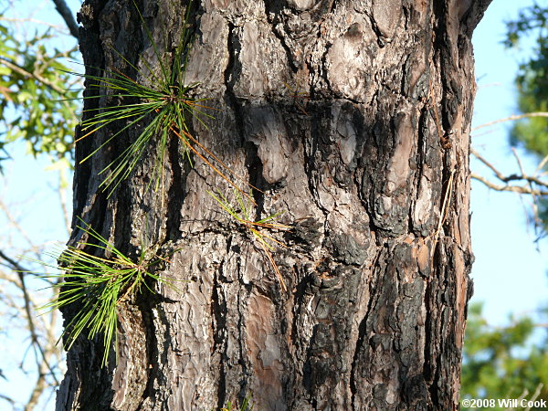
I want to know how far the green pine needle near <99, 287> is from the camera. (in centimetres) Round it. Maybe 79 centimetres.
